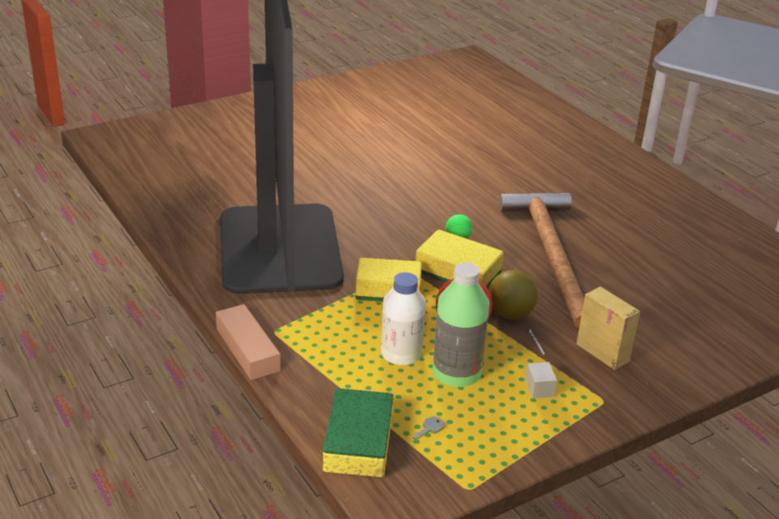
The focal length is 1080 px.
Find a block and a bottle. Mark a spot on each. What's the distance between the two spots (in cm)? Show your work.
Block: at (247, 341), depth: about 135.0 cm
Bottle: at (403, 321), depth: about 133.4 cm
Difference across the image: about 19.6 cm
Depth difference = 135.0 - 133.4 = 1.6 cm
Total distance = sqrt(difference across the image^2 + depth difference^2) = sqrt(19.6^2 + 1.6^2) = 19.7 cm
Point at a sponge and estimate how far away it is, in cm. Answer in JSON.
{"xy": [454, 252], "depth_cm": 152.7}
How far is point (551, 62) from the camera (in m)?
3.801
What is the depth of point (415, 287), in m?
1.326
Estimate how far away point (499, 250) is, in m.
1.535
